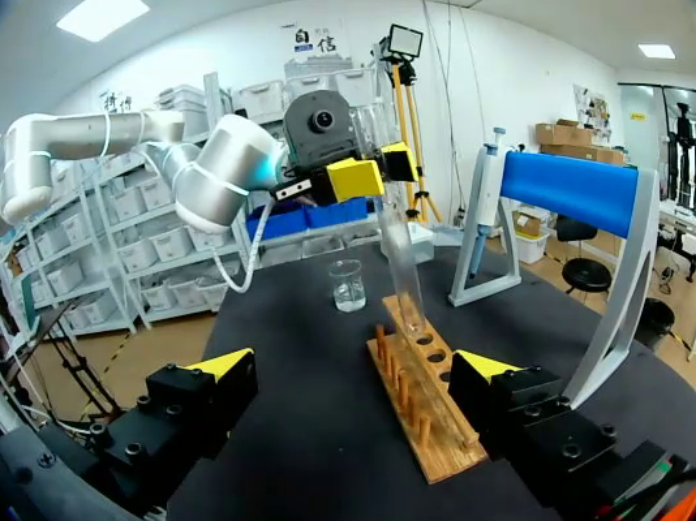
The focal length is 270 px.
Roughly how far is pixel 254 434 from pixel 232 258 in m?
2.041

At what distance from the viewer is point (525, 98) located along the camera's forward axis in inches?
92.09

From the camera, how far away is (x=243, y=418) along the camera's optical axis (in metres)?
0.313

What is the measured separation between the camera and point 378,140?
0.161 m

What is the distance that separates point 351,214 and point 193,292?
135.2cm

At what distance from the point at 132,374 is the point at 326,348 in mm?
1948

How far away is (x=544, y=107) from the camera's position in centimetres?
240.9

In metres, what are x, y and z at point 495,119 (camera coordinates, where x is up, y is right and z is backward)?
(1.536, 1.599, -2.385)

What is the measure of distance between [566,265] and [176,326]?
2.816 meters

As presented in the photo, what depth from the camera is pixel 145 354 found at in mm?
1616

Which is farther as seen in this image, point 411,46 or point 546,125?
point 546,125

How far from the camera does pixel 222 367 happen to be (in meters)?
0.077

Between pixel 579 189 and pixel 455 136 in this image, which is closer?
pixel 579 189

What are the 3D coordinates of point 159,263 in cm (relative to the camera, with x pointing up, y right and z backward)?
(-3.0, -148.1, -179.6)

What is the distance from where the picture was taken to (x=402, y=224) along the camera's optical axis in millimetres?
191

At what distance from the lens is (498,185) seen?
33.6 cm

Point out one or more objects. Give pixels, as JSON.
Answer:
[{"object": "beaker", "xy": [347, 284]}]

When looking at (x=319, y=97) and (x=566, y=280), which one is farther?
(x=566, y=280)
